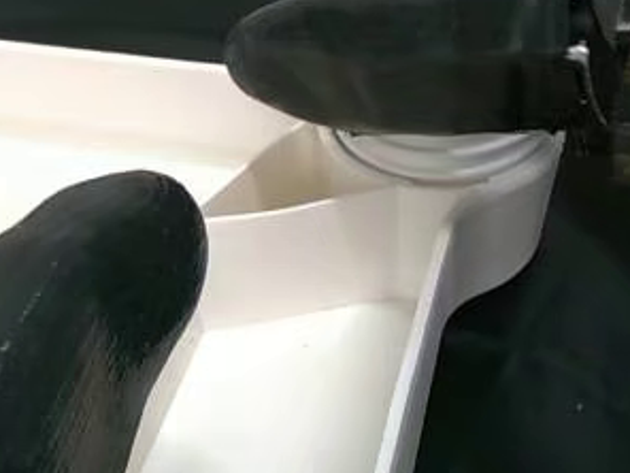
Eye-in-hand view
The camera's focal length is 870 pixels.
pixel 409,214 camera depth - 0.166 meters
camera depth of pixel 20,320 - 0.067 meters
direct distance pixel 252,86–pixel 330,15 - 0.022 meters
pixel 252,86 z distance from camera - 0.151 meters
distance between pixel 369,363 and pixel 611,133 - 0.070 meters
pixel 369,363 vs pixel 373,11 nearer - pixel 373,11
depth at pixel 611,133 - 0.124 meters
